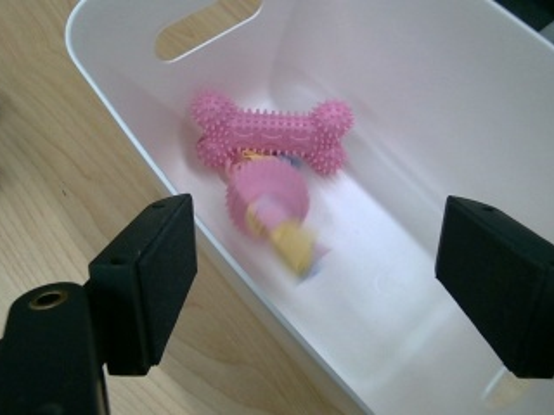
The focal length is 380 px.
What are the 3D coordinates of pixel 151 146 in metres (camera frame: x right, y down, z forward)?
(-0.090, -0.044, 0.273)

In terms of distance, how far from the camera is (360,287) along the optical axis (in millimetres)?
271

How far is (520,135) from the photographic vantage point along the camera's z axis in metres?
0.212

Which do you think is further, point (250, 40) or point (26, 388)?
point (250, 40)

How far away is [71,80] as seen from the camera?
0.337 m

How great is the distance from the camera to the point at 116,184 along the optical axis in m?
0.300

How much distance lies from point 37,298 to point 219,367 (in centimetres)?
20.7

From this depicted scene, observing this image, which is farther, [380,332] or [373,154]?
[373,154]

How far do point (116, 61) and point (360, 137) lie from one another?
0.192 metres

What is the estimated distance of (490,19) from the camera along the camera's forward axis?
7.49 inches

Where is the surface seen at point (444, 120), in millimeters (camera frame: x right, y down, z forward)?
(112, -59, 249)

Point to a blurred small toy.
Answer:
(276,211)

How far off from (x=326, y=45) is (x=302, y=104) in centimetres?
5.5

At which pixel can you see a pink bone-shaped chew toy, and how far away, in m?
(270,132), 0.268 m

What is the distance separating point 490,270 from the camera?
0.261 ft

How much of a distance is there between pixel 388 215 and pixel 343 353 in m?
0.109

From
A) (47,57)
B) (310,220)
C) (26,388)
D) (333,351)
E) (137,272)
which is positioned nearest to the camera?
(26,388)

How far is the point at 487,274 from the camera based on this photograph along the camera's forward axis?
0.265 ft

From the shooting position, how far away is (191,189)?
0.978ft
